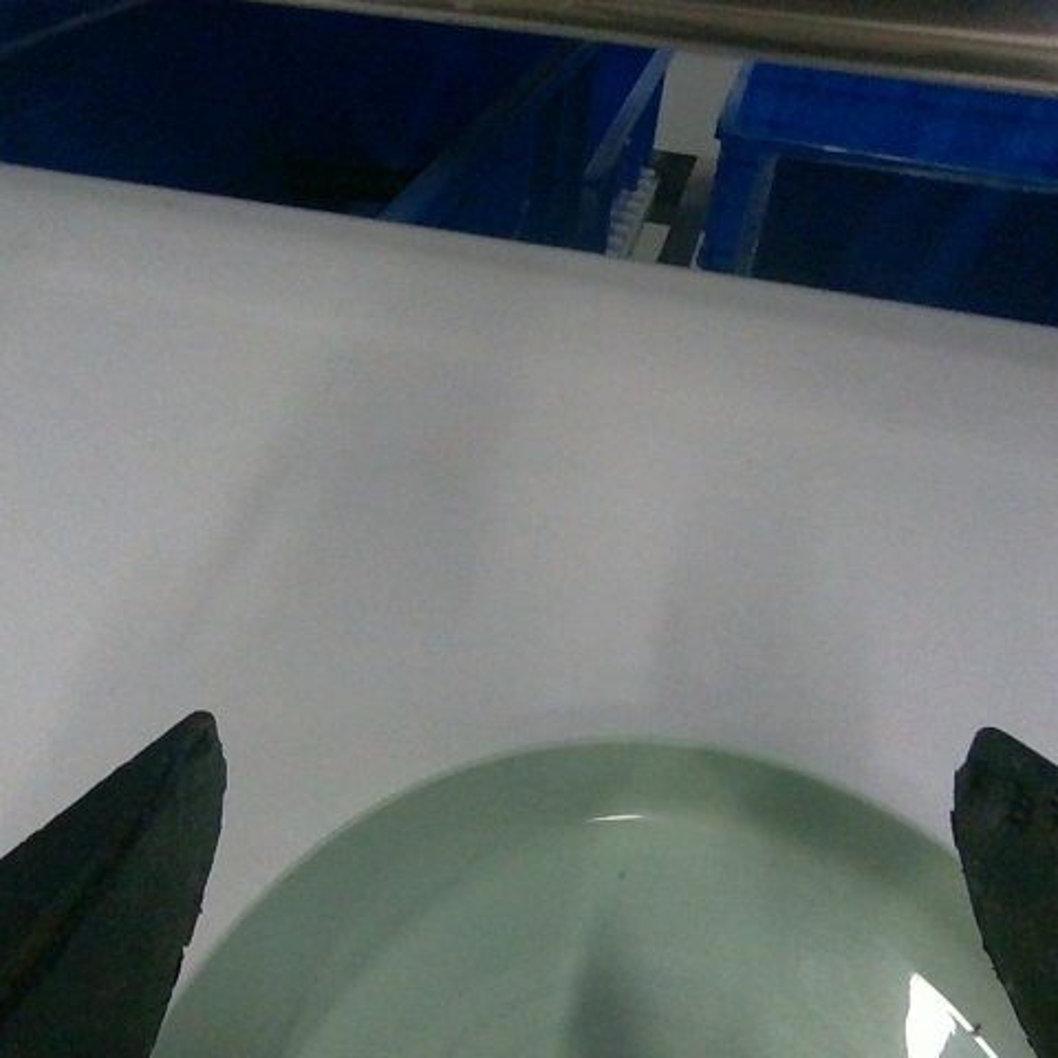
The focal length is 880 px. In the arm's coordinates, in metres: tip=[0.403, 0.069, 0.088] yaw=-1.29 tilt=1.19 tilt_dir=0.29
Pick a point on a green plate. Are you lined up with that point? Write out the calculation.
Green plate: pixel (605, 898)
Going straight down, the gripper lands at: (561, 940)
Error right in the image ~ 0.009 m
Error up in the image ~ 0.008 m
Image right, in the arm's axes = (cos(yaw), sin(yaw)) = (cos(-1.29), sin(-1.29)) = (0.277, -0.961)
Image up, in the arm's axes = (-sin(yaw), cos(yaw)) = (0.961, 0.277)
Move = error right * image right + error up * image up = 0.009 * (0.277, -0.961) + 0.008 * (0.961, 0.277) = (0.010, -0.006) m
Target = tip + move = (0.403, 0.069) + (0.010, -0.006) = (0.413, 0.063) m
Distance to move = sqrt(0.010**2 + (-0.006)**2) = 0.012 m
Lined up (within 0.02 m)? 0.012 < 0.02, so yes
